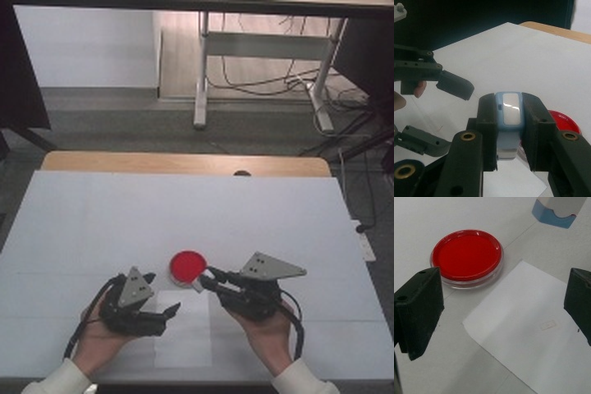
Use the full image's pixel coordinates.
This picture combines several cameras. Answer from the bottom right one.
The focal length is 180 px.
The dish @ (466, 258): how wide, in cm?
About 7.5 centimeters
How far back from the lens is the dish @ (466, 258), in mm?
About 191 millimeters
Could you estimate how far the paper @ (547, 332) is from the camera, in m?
About 0.155 meters
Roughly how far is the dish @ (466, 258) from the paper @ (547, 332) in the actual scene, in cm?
About 11.1 centimeters
